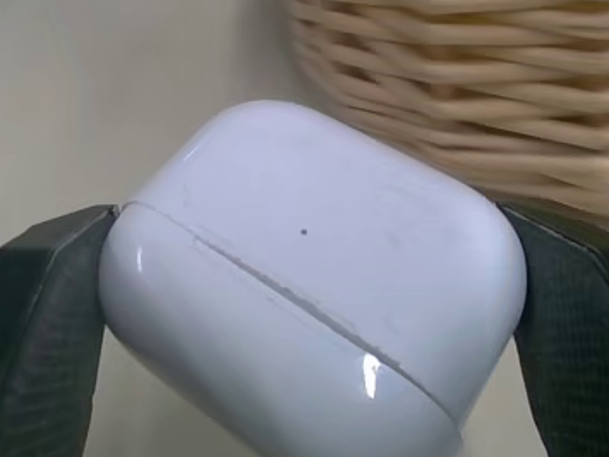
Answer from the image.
How far off is the surface at (9, 308) from the small white rounded case at (318, 292) (inches)? -> 1.3 inches
From where this photo was taken, how far away is the surface at (253, 432) (inches)? -> 3.1 inches
The small white rounded case at (318, 292) — depth (inches)? -> 3.1 inches
